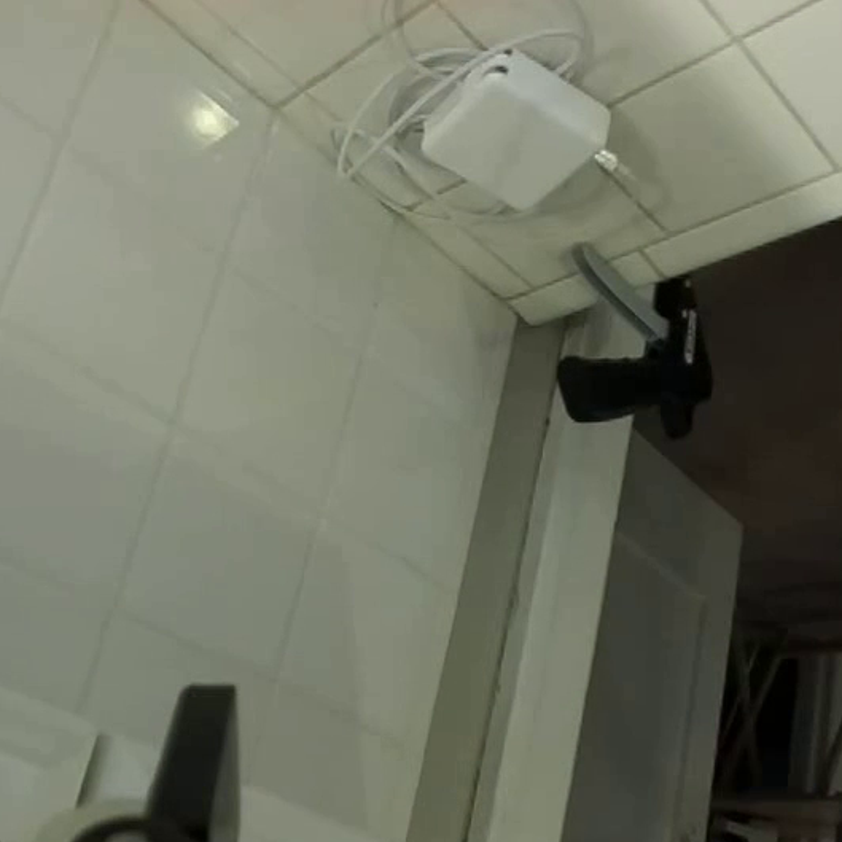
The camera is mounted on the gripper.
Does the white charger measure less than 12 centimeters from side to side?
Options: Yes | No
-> Yes
